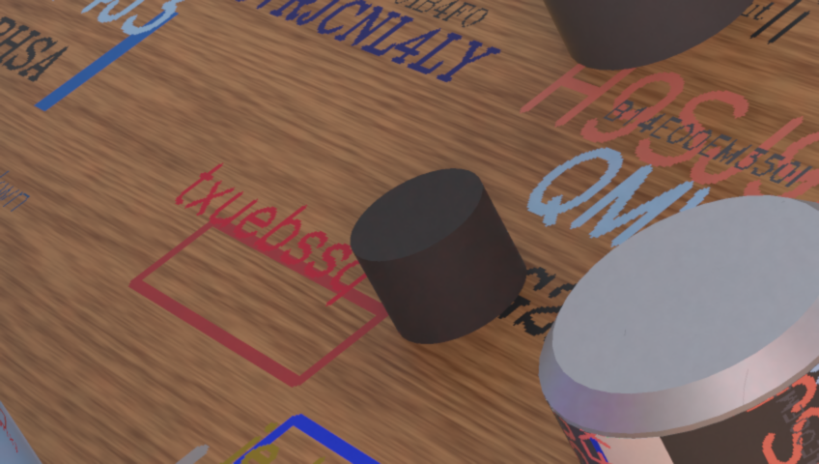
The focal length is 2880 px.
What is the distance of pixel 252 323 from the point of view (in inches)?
29.73

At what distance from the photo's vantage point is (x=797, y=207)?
42.9 centimetres

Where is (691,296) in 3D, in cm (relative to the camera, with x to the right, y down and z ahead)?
(4.2, 0.9, 42.3)

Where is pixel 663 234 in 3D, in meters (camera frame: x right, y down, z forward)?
(0.039, 0.000, 0.440)

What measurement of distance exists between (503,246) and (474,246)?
0.44 inches

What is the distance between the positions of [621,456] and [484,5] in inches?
17.44

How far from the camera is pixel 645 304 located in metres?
0.426

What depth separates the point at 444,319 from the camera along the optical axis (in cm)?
70.2

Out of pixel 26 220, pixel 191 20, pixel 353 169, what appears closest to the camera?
pixel 353 169

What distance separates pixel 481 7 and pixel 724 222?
41.7cm

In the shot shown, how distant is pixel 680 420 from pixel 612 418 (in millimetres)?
11

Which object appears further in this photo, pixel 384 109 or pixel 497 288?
pixel 384 109

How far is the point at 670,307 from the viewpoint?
423mm

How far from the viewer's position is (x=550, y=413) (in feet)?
2.168

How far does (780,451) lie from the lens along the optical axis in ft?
1.336

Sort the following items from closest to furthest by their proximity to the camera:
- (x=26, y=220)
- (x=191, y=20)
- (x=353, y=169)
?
1. (x=353, y=169)
2. (x=26, y=220)
3. (x=191, y=20)

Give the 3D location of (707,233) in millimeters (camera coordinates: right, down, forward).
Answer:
(45, 0, 435)

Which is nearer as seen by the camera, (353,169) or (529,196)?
(529,196)

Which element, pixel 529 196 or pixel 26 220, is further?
pixel 26 220

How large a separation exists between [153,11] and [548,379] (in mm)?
544

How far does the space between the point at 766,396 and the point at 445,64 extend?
43.1cm

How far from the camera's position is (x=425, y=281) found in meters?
0.696

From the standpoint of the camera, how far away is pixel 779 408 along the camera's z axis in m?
0.404
